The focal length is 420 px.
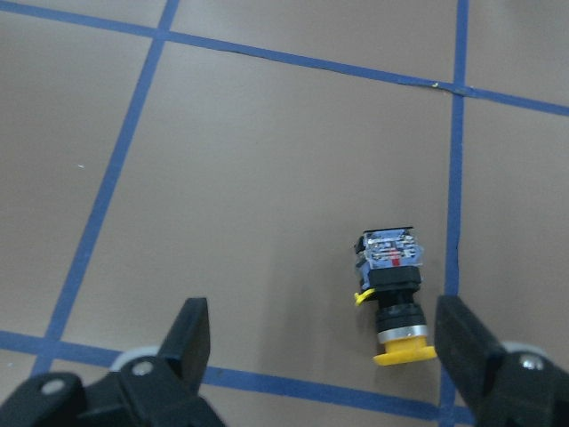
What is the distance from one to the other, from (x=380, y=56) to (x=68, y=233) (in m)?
0.268

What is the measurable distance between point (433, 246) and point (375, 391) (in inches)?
4.08

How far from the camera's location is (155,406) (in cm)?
8.4

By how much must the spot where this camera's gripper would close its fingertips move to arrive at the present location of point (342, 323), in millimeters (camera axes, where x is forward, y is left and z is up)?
(105, -21, -32)

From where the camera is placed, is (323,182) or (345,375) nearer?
(345,375)

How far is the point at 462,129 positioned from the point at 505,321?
5.72 inches

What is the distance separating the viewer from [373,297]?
0.254 m

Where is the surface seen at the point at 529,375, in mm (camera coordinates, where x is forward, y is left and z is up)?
(96, -55, -38)

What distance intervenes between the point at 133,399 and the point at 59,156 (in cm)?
24.5

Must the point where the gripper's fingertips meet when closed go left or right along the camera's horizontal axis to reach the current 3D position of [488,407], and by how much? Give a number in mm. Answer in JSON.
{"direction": "right", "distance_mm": 27}

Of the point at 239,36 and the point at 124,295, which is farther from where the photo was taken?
the point at 239,36

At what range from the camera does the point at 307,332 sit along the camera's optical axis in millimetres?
260

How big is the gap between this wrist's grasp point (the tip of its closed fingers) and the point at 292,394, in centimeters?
11.2

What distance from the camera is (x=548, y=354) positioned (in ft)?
0.881

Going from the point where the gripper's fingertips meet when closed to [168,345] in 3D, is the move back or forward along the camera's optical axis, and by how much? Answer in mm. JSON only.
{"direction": "back", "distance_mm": 43}

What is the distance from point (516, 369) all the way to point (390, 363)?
0.149 meters

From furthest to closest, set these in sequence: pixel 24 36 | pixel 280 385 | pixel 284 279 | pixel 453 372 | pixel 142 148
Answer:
pixel 24 36 → pixel 142 148 → pixel 284 279 → pixel 280 385 → pixel 453 372

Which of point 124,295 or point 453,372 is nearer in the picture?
point 453,372

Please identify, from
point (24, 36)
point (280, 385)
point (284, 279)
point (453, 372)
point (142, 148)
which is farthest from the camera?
point (24, 36)

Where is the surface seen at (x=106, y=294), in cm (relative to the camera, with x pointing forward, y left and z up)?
(25.7, 11.4, -5.0)

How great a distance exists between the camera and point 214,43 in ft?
1.077

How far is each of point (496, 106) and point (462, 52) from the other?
0.056m

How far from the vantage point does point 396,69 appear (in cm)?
33.6

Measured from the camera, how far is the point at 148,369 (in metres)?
0.103

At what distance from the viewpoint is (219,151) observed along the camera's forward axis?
297 mm

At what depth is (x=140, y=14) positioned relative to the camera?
33.3 cm

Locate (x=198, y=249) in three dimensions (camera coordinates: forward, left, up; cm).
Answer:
(27.2, 6.1, -2.4)
